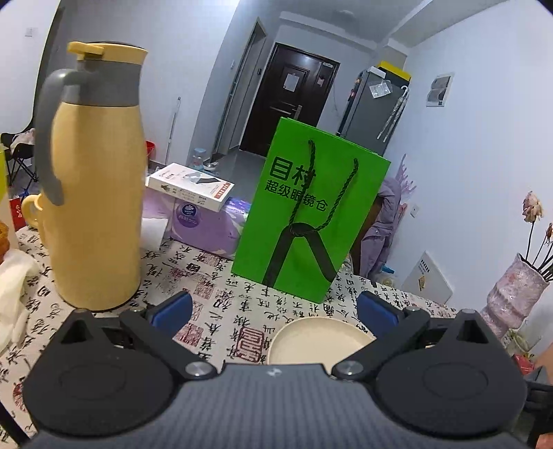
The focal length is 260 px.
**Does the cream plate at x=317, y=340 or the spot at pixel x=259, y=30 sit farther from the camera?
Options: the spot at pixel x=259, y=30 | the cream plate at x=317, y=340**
the spot at pixel x=259, y=30

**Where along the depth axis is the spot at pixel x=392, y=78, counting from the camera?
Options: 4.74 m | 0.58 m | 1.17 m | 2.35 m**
2.35 m

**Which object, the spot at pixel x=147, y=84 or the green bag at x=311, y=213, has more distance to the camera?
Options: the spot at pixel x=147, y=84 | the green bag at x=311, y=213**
the spot at pixel x=147, y=84

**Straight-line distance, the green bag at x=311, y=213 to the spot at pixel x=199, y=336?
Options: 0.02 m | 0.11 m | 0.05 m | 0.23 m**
0.23 m

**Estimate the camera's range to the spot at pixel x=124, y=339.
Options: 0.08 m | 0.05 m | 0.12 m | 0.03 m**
0.08 m

